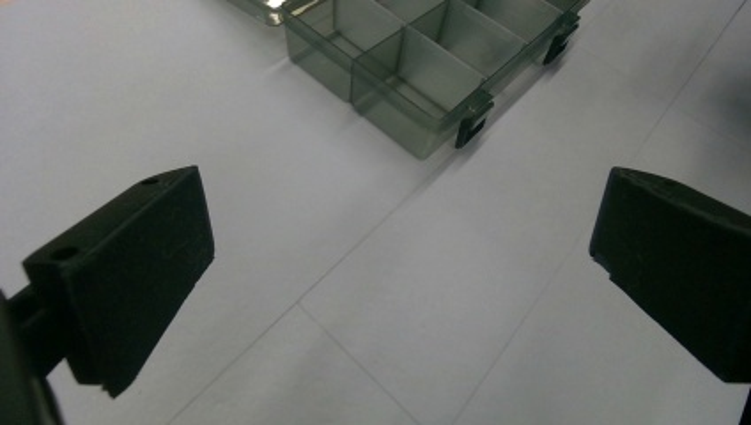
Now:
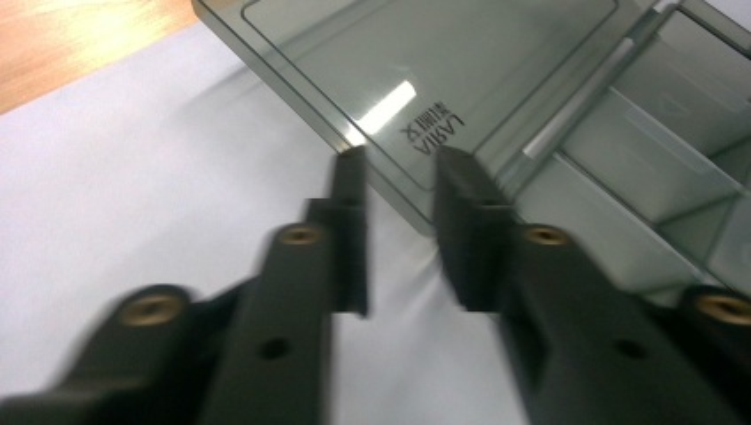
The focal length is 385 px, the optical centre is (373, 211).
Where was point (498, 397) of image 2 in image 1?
[320, 116]
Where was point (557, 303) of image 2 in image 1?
on the gripper
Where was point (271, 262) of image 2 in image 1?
on the gripper
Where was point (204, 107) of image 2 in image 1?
out of view
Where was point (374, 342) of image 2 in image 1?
[251, 91]
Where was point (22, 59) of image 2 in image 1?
out of view
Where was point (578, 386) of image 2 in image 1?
on the gripper
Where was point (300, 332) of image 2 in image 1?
on the gripper
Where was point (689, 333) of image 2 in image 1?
on the gripper
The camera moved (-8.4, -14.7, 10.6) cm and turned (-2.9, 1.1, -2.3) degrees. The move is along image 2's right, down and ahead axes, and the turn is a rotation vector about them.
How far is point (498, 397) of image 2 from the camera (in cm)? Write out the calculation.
Match in image 1: (320, 116)
Lens distortion: small
Corrected for the turn = (320, 116) rotated by (2.9, -1.1, 2.3) degrees = (316, 93)
Parallax in y = 93 − 397 = -304 px
Pixels from centre = 93 − 211 = -118 px
Depth = (focal length × move down − pixels from centre × move ahead) ÷ parallax = (385 × (-14.7) − (-118) × 10.6) ÷ (-304) = (-5659.5 − (-1250.8)) ÷ (-304) = -4408.7 ÷ (-304) = 14.5 cm
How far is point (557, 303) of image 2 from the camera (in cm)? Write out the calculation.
Match in image 1: it moves with the camera, so can't triangulate
Depth by eye ≈ 6.1 cm
